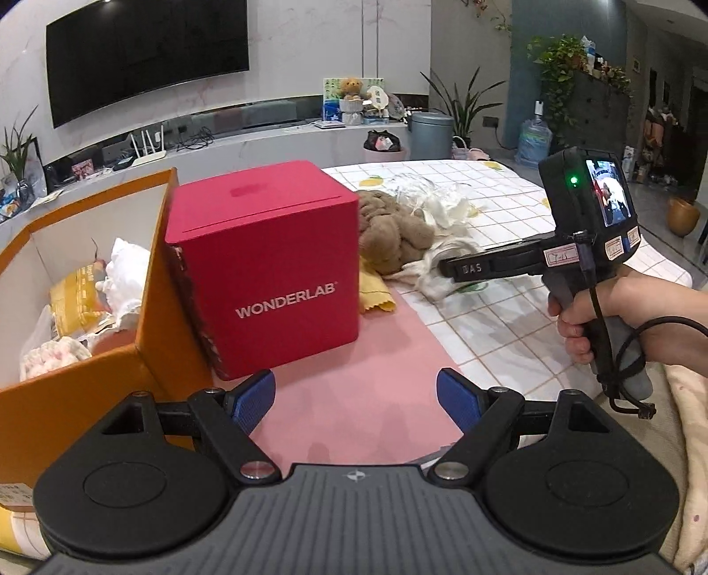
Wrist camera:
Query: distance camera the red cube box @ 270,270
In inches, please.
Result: 7.5 in
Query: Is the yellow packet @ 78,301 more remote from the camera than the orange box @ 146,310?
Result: yep
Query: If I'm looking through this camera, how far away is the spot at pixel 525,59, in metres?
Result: 1.870 m
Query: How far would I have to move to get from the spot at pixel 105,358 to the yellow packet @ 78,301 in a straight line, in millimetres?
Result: 237 mm
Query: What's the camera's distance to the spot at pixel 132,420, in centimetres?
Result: 7.7 cm
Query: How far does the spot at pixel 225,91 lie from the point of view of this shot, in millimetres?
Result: 1496 mm
